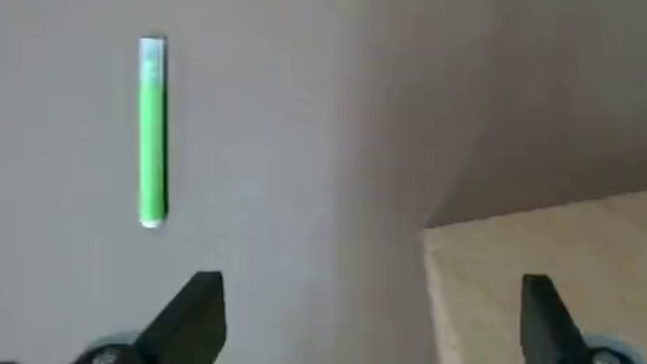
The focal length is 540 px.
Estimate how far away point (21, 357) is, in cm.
37.4
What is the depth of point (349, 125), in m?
0.372
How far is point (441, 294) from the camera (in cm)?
28.8
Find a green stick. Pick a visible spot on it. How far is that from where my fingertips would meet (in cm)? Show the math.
Where the fingertips would meet: pixel (375, 284), depth ≈ 15.6 cm
Green stick: pixel (153, 132), depth ≈ 36.5 cm
Forward = object depth − fingertip depth = 36.5 − 15.6 = 20.9 cm
Right of the fingertips ≈ -16.3 cm
Down from the fingertips ≈ -3.6 cm
Total distance = √(forward² + right² + down²) = √(20.9² + (-16.3)² + (-3.6)²) = 26.7 cm
